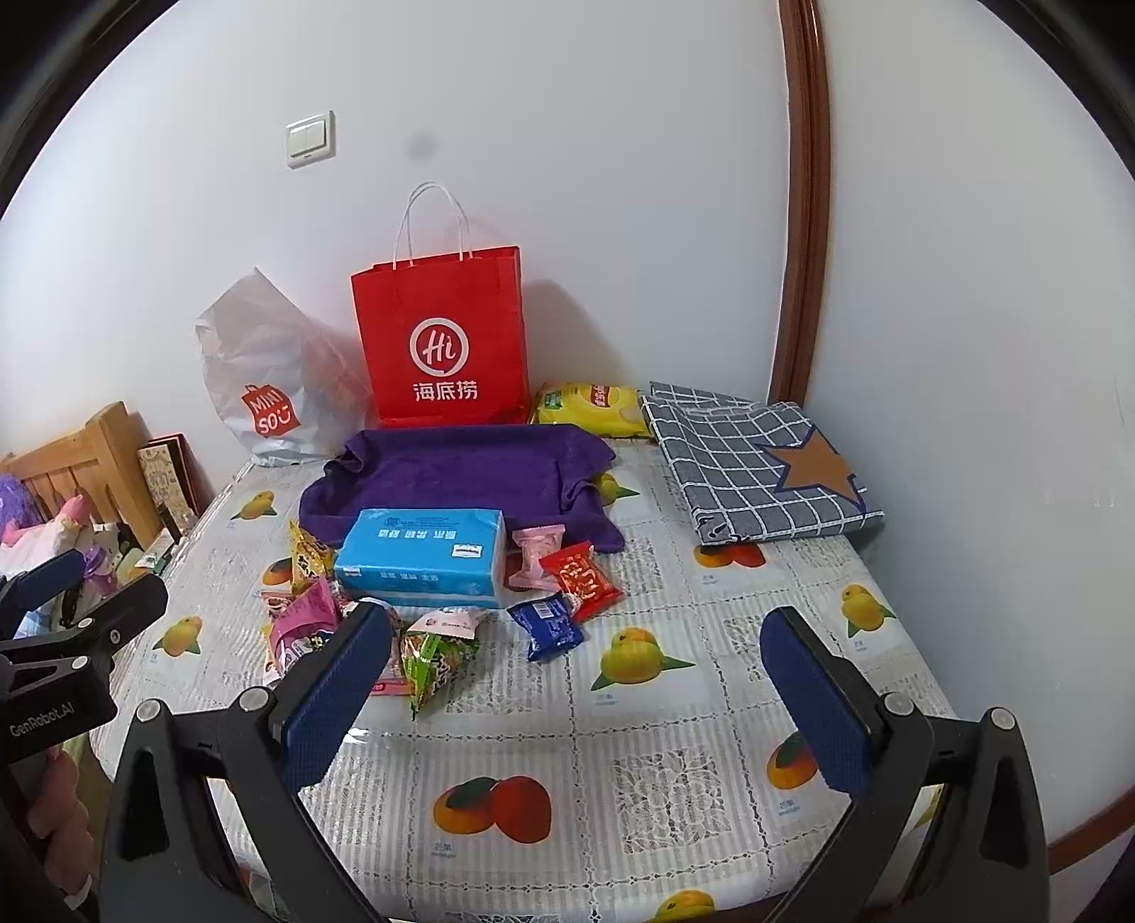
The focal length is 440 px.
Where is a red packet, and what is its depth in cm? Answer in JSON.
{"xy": [584, 579], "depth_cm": 39.4}
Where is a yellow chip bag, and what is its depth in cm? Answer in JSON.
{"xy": [593, 409], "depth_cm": 64.1}
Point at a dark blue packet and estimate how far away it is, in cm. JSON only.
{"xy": [554, 629], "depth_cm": 35.7}
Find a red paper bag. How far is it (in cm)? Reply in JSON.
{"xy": [444, 341], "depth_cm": 54.3}
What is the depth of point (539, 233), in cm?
58.6
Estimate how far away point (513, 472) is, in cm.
56.9
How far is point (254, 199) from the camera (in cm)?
46.7
